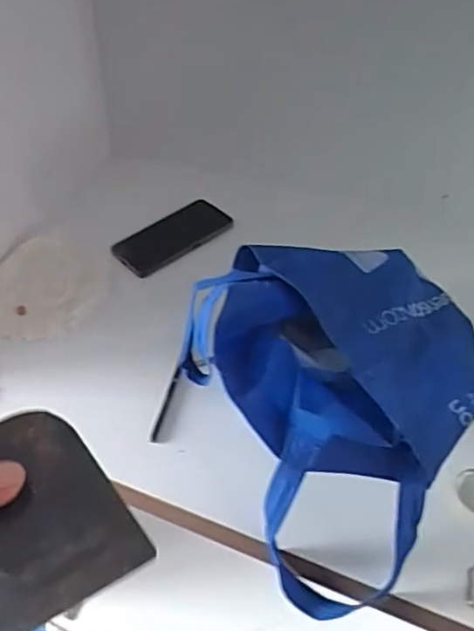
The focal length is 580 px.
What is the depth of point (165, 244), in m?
0.815
